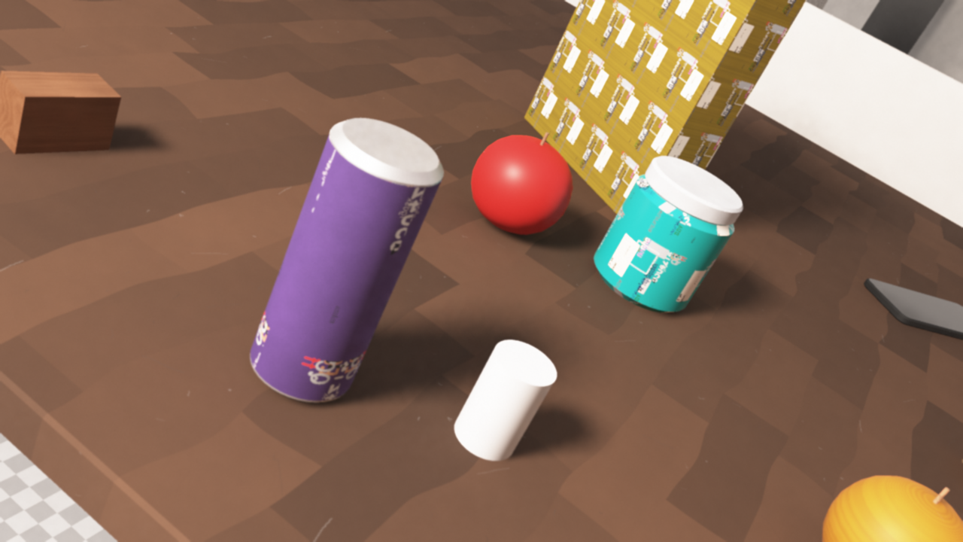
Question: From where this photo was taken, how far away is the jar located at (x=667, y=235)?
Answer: 25.2 inches.

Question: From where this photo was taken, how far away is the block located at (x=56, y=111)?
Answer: 20.0 inches.

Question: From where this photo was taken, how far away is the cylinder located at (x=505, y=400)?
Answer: 17.1 inches.

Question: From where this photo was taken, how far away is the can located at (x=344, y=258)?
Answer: 15.2 inches.

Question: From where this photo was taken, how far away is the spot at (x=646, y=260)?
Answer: 25.7 inches.

